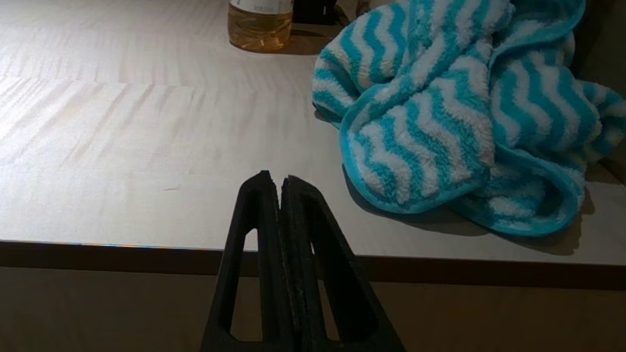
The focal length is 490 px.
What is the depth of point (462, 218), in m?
0.311
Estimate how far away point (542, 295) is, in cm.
29.5
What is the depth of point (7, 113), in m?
0.368
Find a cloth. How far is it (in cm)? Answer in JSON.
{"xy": [475, 128], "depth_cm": 27.7}
